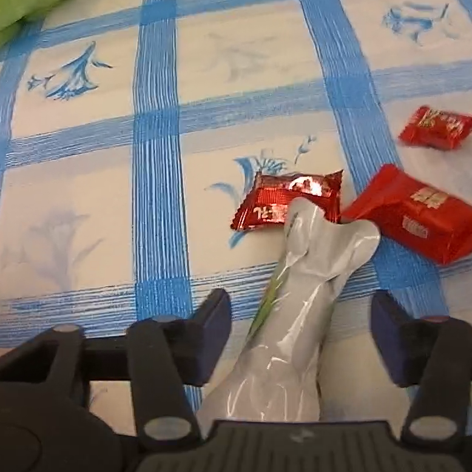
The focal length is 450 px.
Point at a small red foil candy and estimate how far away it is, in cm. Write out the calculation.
Pixel: (426, 219)
Edges: (409, 248), (435, 188)
Size in pixels = sqrt((435 - 409)^2 + (248 - 188)^2) = 65 px
Real size: about 2.9 cm
Depth = focal length * real size / size in pixels = 450 * 2.9 / 65 = 20.1 cm
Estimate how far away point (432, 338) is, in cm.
9.5
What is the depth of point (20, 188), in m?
0.24
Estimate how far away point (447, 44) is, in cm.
28.5
